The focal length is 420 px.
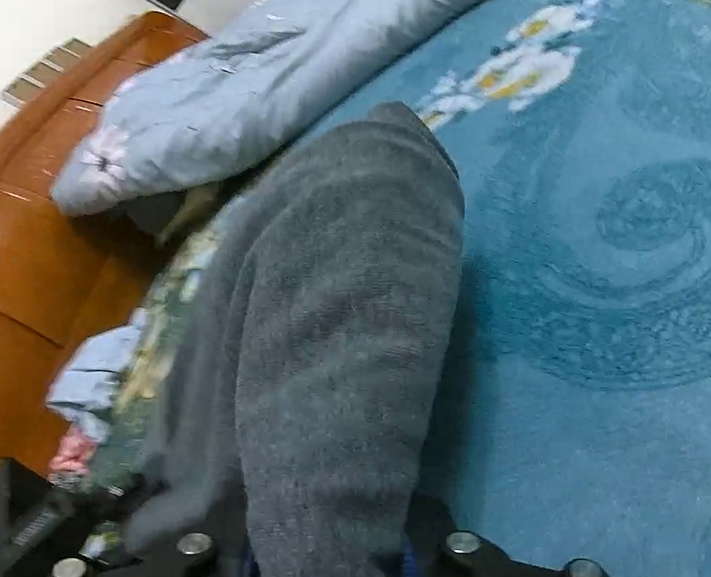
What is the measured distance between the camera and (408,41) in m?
0.44

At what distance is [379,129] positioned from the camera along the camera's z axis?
5.31 inches

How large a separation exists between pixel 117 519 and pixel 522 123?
0.34m

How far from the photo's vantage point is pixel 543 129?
0.21 metres

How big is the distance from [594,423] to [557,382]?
0.02 meters

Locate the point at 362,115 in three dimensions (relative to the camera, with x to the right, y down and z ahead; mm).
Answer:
(11, -195, 435)

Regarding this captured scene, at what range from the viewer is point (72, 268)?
737 mm

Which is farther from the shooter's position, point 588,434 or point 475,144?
point 475,144

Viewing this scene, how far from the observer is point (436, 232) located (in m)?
0.12

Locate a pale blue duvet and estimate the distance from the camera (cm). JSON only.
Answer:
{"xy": [296, 50], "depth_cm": 61.0}

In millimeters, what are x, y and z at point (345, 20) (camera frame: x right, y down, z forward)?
(-6, -413, 536)

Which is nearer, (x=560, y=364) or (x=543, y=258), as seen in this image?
(x=560, y=364)

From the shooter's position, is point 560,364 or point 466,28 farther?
point 466,28

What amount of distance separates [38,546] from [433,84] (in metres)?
0.46

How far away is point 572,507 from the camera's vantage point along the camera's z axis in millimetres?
99

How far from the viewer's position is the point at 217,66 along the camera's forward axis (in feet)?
2.40

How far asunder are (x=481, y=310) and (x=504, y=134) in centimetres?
12.9

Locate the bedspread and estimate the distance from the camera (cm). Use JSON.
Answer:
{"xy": [661, 368], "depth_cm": 10.2}

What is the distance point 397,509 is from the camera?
83 mm
